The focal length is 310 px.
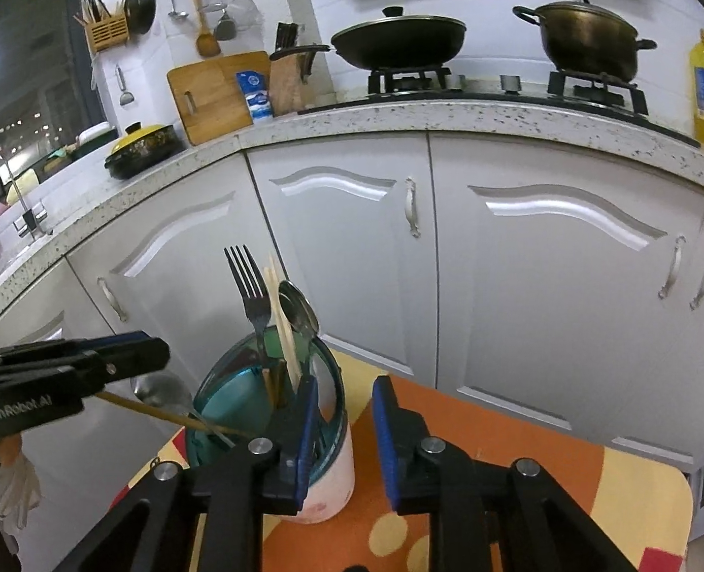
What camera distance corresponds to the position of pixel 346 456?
7.31 inches

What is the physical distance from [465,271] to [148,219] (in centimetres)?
62.0

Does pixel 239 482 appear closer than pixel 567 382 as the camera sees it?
Yes

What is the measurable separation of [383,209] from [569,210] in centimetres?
32.2

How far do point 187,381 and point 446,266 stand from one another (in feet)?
2.14

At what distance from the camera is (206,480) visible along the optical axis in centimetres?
6.4

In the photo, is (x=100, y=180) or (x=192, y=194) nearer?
(x=192, y=194)

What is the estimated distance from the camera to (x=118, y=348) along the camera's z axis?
0.408 ft

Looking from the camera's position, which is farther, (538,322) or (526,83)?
(526,83)

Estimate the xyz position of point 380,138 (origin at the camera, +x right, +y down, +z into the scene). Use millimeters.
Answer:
(48, -243, 472)

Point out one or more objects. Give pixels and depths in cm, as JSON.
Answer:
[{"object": "patterned tabletop", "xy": [565, 462], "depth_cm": 20.9}, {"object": "blue cup", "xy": [331, 448], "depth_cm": 16.1}]

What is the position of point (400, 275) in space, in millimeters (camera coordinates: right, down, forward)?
(99, -21, 635)

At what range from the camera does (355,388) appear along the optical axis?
1.110 feet

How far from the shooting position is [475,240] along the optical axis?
1.598ft

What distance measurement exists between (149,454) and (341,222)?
0.75 meters

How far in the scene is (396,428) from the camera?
0.290 ft

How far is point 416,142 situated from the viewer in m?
0.44

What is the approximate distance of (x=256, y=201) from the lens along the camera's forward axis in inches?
29.18
